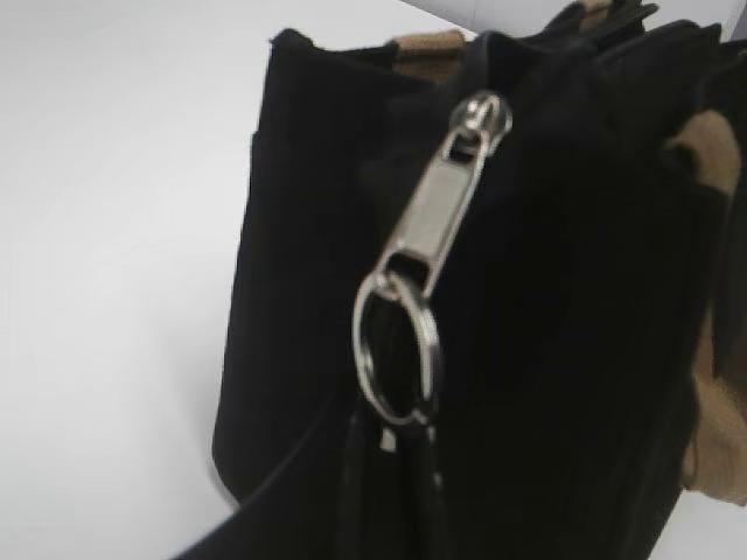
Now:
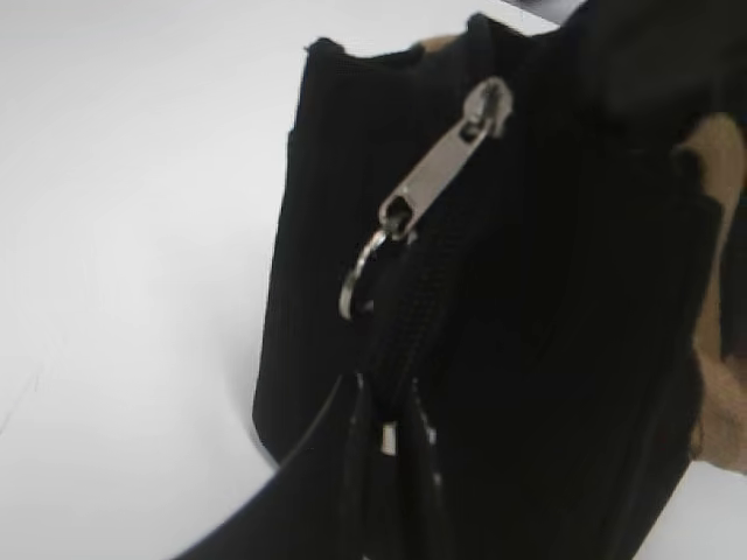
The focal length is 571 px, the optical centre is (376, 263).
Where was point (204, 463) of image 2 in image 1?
[154, 506]
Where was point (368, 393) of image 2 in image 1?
on the gripper
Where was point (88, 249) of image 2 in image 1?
[32, 271]
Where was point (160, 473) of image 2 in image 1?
[103, 517]
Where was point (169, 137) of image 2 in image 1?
[127, 156]
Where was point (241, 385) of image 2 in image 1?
[197, 417]
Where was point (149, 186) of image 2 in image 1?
[103, 205]
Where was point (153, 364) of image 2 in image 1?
[100, 396]
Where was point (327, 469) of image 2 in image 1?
on the gripper
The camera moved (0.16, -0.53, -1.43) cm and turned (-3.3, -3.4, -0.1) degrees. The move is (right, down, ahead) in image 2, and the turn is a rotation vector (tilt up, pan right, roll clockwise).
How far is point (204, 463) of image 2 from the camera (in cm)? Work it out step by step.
Same point in image 1: (154, 506)
Lens distortion: small
Without the rotation = (154, 506) rotated by (3.3, 3.4, 0.1) degrees = (196, 463)
Parallax in x = 196 - 204 = -8 px, too small to triangulate
Depth by eye ≈ 23.7 cm
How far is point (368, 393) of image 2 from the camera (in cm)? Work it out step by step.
Same point in image 1: it moves with the camera, so can't triangulate
Depth by eye ≈ 10.3 cm
